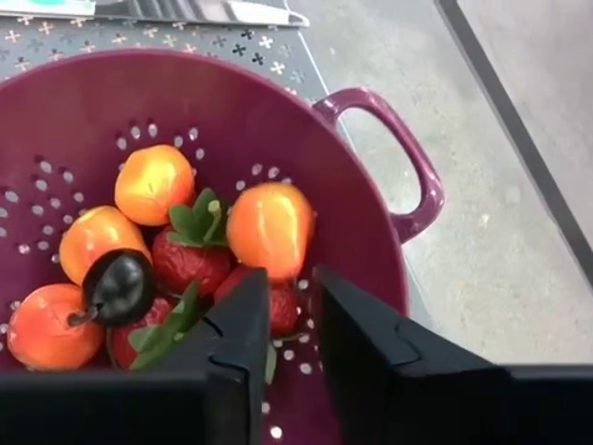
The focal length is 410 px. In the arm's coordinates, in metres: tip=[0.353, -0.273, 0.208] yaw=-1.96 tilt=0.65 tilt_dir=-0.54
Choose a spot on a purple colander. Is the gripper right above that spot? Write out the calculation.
Purple colander: at (373, 113)
Spot straight below the gripper: (278, 299)
Gap right in the picture ≈ 0.027 m
Gap up in the picture ≈ 0.056 m
Picture right, in the arm's axes = (cos(yaw), sin(yaw)) = (cos(-1.96), sin(-1.96)) = (-0.379, -0.925)
Picture up, in the arm's axes = (-sin(yaw), cos(yaw)) = (0.925, -0.379)
Move = gap right × picture right + gap up × picture up = 0.027 × (-0.379, -0.925) + 0.056 × (0.925, -0.379) = (0.042, -0.046) m
New position = tip + move = (0.353, -0.273) + (0.042, -0.046) = (0.395, -0.319) m
Length of the move = √(0.042² + (-0.046)²) = 0.062 m
Lined up (within 0.02 m)? 0.062 ≥ 0.02, so no
